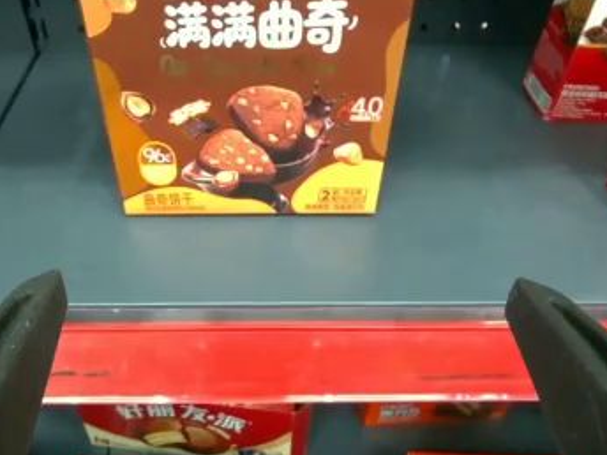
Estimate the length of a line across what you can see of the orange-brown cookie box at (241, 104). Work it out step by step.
True span ≈ 13.5 cm
Endpoints: (101, 104), (394, 104)
Span in the image = 394 - 101 = 293 px
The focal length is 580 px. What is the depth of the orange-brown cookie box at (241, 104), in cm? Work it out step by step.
Depth = focal length * true span / span in the image = 580 * 13.5 / 293 = 26.7 cm
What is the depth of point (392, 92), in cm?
26.0
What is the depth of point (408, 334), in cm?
26.8
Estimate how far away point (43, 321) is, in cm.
10.8
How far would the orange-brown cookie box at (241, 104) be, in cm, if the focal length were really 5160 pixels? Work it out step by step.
Depth = focal length * true span / span in the image = 5160 * 13.5 / 293 = 237.7 cm
